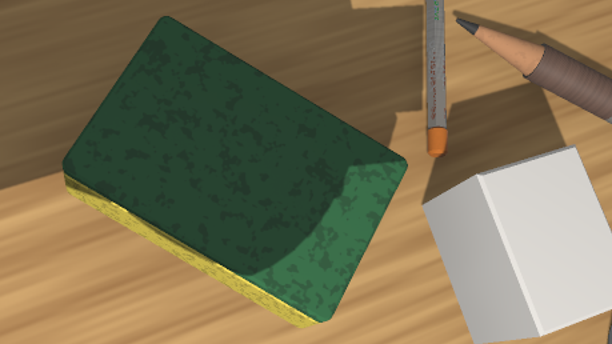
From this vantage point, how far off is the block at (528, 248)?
Seen from the camera, the block at (528, 248) lies at a depth of 0.243 meters.
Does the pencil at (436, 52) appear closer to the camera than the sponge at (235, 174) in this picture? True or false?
false
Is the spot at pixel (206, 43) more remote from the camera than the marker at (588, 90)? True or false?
false
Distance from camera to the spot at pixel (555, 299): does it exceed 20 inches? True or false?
false
